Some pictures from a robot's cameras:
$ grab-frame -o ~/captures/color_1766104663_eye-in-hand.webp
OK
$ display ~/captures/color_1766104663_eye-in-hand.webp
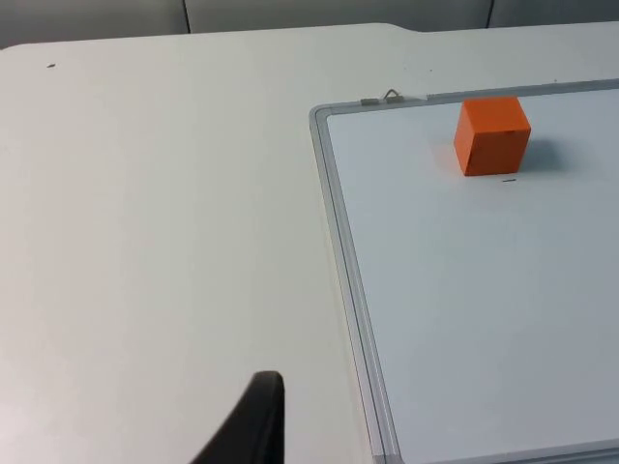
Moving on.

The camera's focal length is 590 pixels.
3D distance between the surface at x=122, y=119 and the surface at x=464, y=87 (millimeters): 370
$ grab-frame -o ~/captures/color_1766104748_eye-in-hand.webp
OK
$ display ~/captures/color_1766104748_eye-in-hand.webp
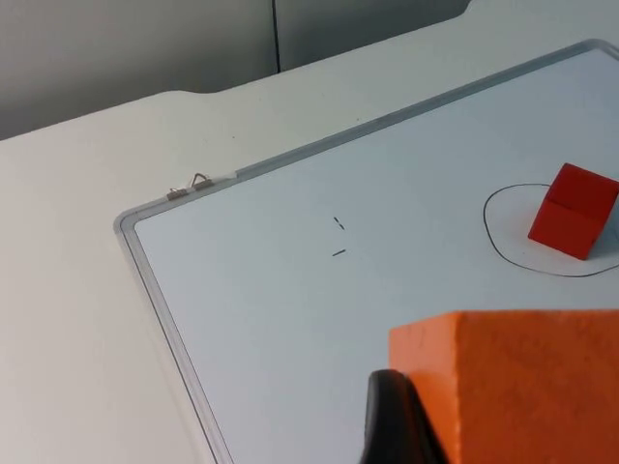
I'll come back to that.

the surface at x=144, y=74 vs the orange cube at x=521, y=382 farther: surface at x=144, y=74
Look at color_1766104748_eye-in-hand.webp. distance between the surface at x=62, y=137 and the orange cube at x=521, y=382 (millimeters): 647
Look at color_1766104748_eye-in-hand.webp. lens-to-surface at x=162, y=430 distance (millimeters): 427
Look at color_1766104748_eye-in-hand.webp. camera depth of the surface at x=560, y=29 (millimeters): 744
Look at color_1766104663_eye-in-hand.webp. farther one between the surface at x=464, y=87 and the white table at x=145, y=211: surface at x=464, y=87
